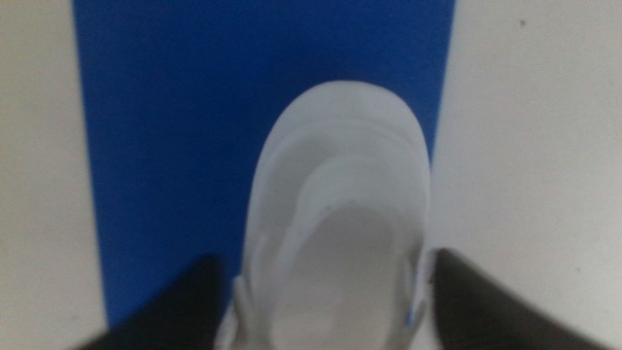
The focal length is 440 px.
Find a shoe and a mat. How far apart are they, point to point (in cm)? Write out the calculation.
Shoe: at (339, 185), depth ≈ 11.4 cm
Mat: at (175, 126), depth ≈ 11.3 cm
Difference in the image plane ≈ 4.5 cm
Depth difference = 11.4 - 11.3 = 0.1 cm
Straight-line distance = sqrt(difference in the image plane^2 + depth difference^2) = sqrt(4.5^2 + 0.1^2) = 4.5 cm
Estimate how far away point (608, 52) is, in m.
0.107
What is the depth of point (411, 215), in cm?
11.9
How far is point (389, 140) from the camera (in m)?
0.115
